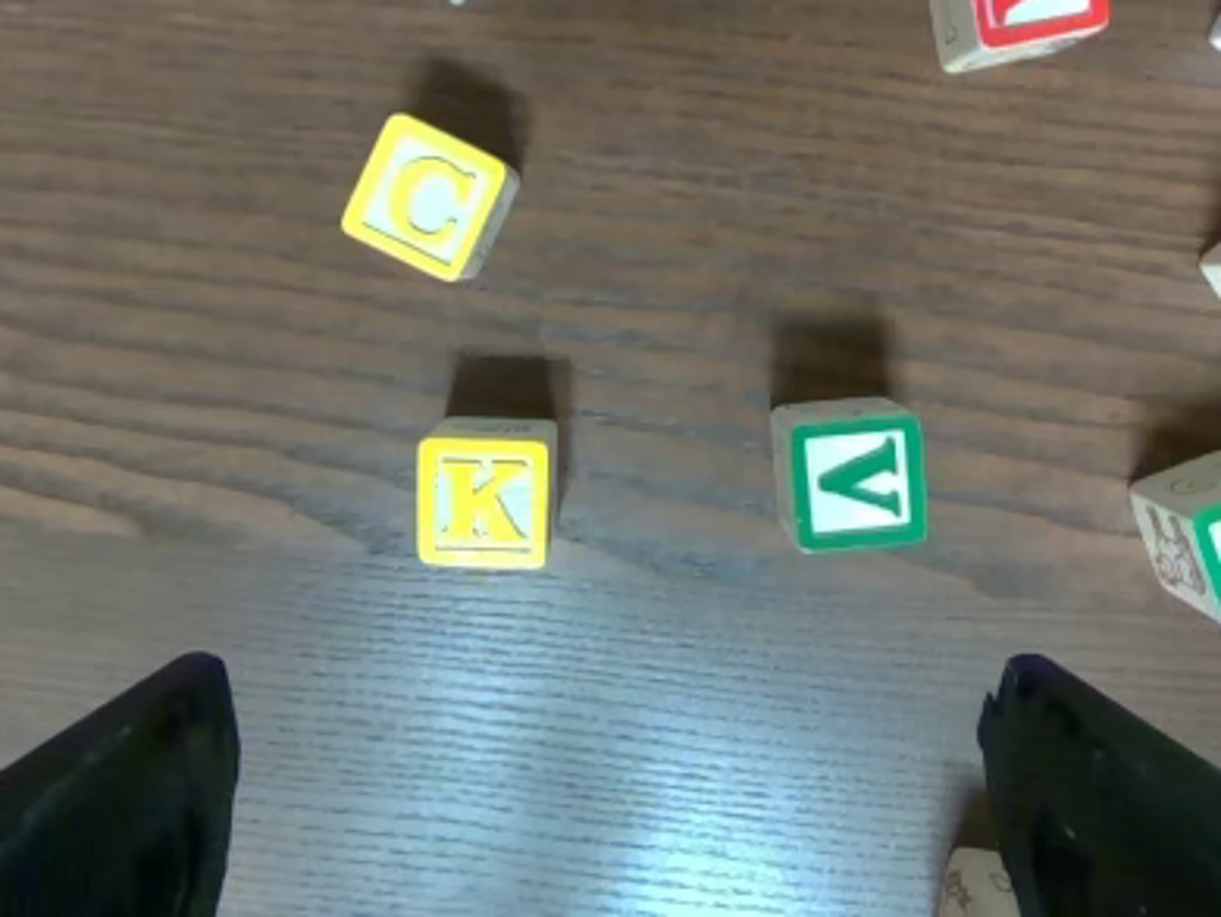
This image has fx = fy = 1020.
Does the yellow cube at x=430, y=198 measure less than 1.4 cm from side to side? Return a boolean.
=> false
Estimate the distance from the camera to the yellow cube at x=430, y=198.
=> Around 22.9 cm.
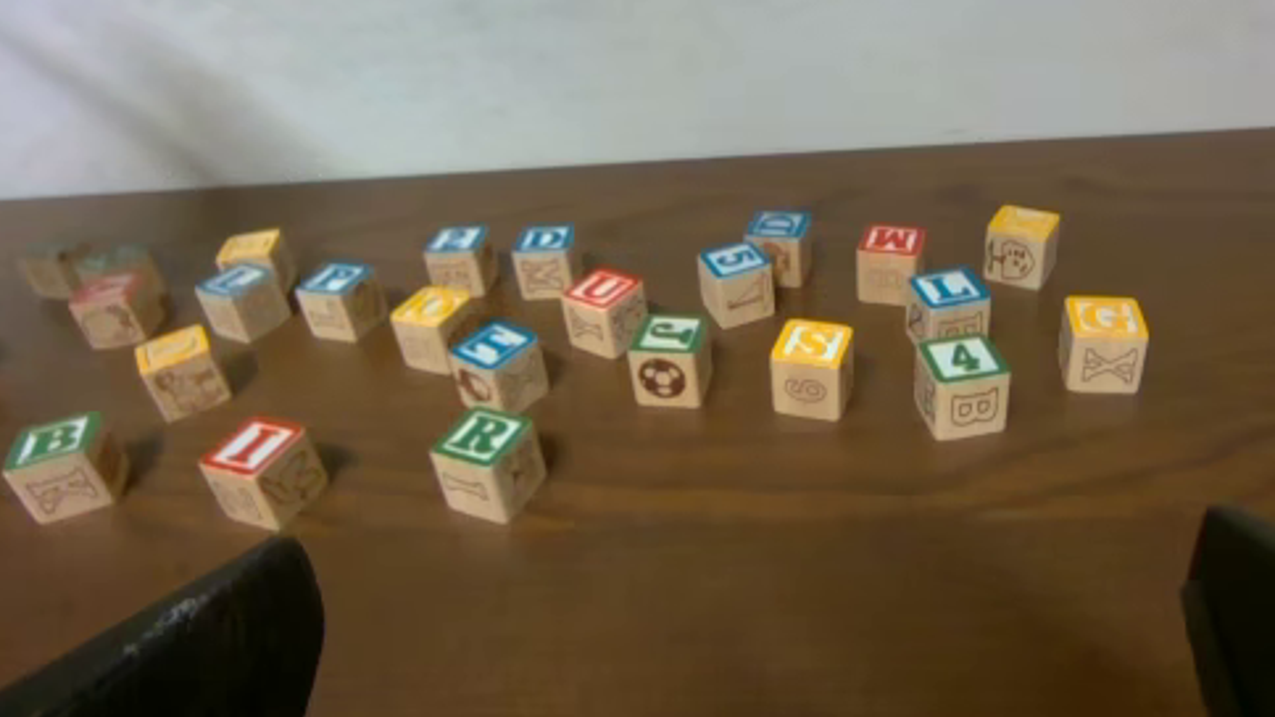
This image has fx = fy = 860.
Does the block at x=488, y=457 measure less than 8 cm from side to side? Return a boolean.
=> true
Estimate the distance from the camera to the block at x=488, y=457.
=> Around 32.0 cm.
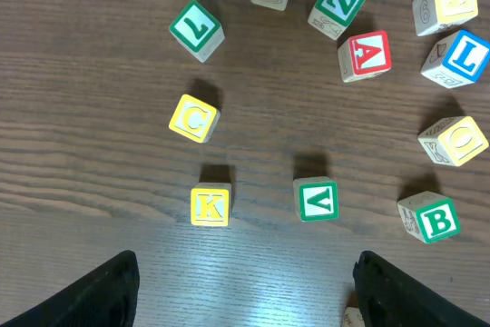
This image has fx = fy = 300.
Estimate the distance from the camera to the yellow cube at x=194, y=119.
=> Around 22.9 cm.
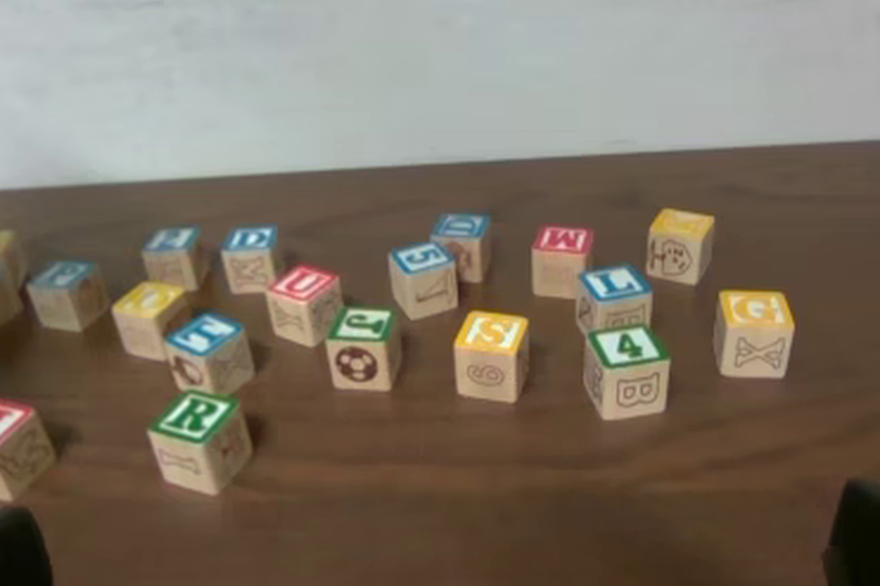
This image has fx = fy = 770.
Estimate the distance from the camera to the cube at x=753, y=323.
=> Around 35.5 cm.
